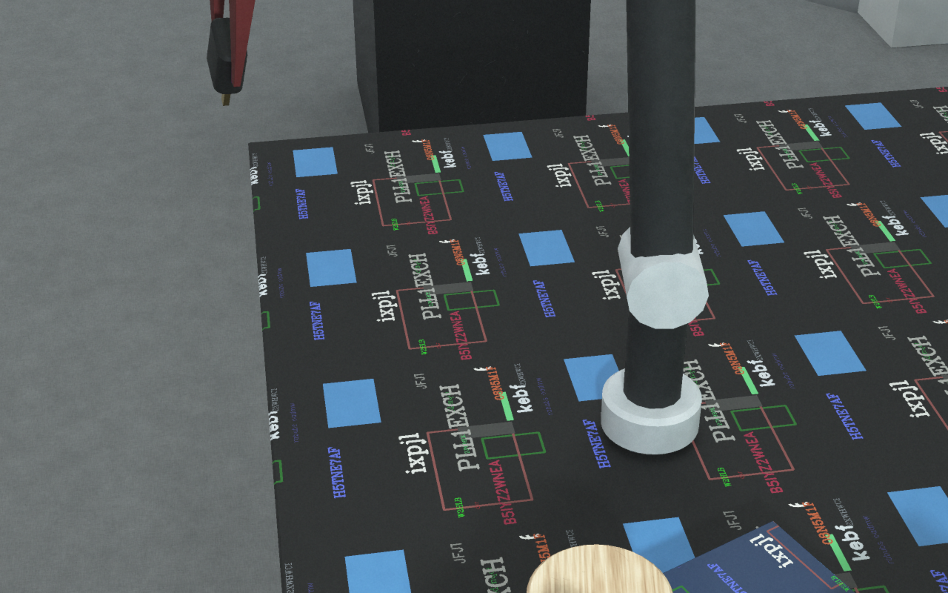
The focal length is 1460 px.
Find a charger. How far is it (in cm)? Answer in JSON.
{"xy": [221, 59], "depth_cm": 92.1}
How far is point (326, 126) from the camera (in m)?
3.51
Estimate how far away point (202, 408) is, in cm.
261.5
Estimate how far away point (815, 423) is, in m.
1.13
